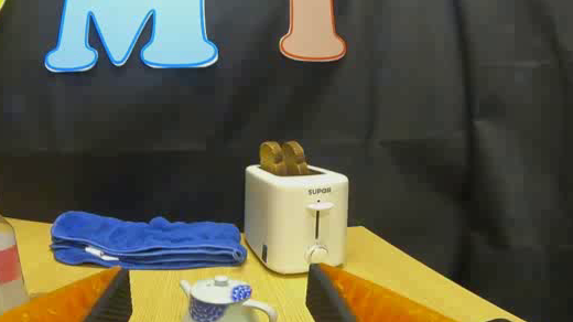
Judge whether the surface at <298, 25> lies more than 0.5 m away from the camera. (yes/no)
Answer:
yes
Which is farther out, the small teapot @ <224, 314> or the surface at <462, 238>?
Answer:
the surface at <462, 238>
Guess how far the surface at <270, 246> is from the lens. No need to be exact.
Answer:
around 0.52 m
